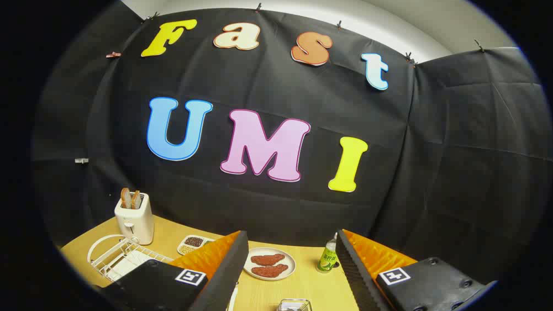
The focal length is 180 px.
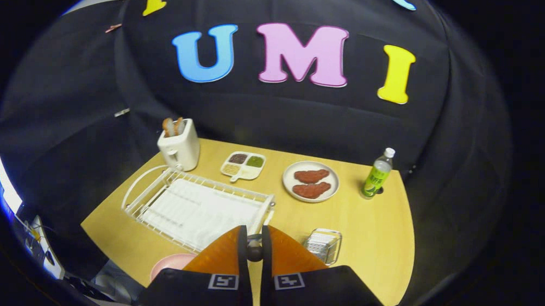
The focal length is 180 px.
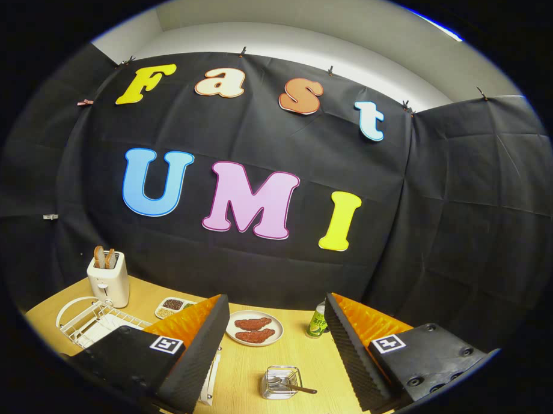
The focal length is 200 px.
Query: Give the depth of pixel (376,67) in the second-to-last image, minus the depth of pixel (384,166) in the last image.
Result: -32.1 centimetres
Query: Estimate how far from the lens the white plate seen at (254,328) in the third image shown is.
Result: 50.6 centimetres
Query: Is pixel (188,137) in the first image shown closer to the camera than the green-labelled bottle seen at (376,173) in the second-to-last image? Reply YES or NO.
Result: NO
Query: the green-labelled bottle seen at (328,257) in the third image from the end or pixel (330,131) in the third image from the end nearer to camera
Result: the green-labelled bottle seen at (328,257) in the third image from the end
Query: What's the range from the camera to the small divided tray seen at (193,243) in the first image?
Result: 54.8 centimetres
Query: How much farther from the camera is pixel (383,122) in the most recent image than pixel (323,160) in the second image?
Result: 12.1 centimetres
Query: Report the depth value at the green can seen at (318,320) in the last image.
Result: 49.2 centimetres
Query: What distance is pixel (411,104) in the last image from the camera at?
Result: 83.9 centimetres
